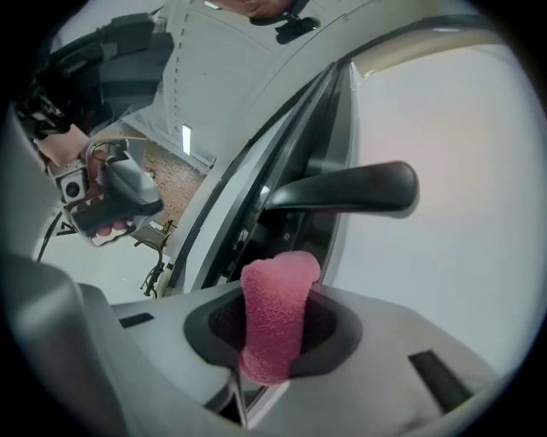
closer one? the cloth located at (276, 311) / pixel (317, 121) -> the cloth located at (276, 311)
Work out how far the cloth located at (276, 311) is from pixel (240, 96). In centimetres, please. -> 217.1 centimetres
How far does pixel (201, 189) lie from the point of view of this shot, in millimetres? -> 2332 millimetres
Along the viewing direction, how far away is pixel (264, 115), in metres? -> 1.514 metres
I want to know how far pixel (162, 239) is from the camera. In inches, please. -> 48.8 inches
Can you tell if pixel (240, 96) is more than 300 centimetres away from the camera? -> no
